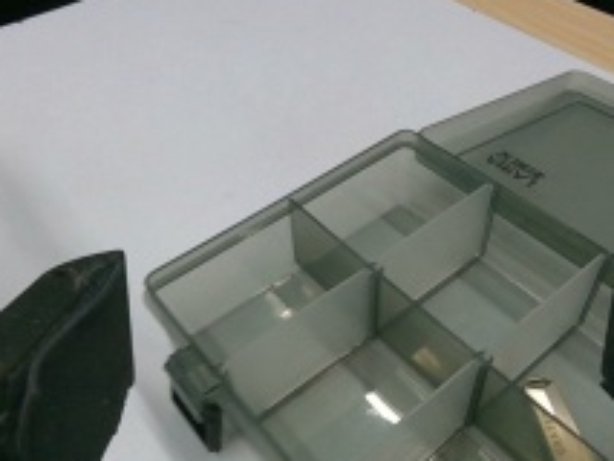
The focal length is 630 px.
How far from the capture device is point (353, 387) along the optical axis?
8.95 inches

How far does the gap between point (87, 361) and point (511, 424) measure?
15.8 centimetres

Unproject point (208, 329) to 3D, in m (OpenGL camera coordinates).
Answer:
(-0.039, -0.040, -0.250)

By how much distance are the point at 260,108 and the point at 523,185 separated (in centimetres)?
15.3

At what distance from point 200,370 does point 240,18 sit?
303 millimetres

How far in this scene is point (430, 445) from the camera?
0.198 metres

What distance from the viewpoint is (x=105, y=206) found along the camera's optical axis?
1.003ft

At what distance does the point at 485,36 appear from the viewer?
39.7 cm

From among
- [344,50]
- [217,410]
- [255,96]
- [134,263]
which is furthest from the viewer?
[344,50]

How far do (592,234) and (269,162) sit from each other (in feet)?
0.512

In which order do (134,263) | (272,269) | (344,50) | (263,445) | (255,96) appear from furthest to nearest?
(344,50) > (255,96) > (134,263) > (272,269) > (263,445)

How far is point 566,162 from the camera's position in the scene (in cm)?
29.5

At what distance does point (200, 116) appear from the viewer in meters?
0.354

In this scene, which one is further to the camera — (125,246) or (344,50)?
(344,50)

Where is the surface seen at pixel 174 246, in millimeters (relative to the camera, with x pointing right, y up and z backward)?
(-60, -7, -285)

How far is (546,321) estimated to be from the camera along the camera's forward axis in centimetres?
20.9

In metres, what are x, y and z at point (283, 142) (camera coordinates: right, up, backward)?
(-0.012, 0.046, -0.333)

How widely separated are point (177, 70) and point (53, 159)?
3.88 inches

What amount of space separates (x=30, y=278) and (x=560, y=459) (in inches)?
8.75

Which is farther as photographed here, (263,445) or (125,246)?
(125,246)

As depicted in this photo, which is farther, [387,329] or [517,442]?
[387,329]

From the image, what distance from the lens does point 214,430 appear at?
0.665 ft

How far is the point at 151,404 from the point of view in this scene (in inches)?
8.98
